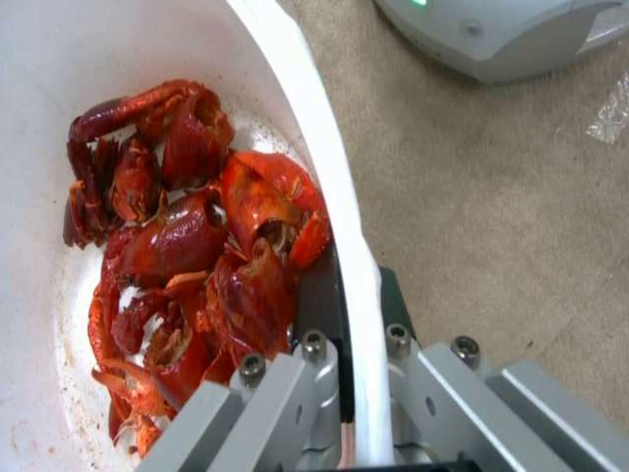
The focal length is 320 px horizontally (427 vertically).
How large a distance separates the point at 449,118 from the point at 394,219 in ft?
0.625

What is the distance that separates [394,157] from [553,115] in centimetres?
29.2

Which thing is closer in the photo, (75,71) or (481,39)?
(75,71)

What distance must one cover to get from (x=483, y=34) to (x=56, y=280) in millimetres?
560

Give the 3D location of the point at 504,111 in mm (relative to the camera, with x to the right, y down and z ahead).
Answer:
(367, -182, 611)

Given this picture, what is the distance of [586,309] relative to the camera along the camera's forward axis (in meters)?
0.574

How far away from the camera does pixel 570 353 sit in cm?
58.4

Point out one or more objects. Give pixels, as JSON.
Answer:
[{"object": "shrimp", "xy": [189, 248]}, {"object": "container", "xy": [327, 130]}]

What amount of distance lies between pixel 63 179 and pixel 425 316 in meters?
0.629

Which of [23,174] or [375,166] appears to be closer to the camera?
[23,174]

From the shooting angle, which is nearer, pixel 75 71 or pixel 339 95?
pixel 75 71

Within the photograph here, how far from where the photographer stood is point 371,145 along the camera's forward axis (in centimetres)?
70.6

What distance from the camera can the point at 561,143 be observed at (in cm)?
57.9

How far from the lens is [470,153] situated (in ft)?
2.080

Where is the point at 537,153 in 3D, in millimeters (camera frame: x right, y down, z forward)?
(419, -118, 593)

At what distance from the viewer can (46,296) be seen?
0.662ft

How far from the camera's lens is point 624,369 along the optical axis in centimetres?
56.1

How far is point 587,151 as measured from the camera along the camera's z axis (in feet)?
1.854
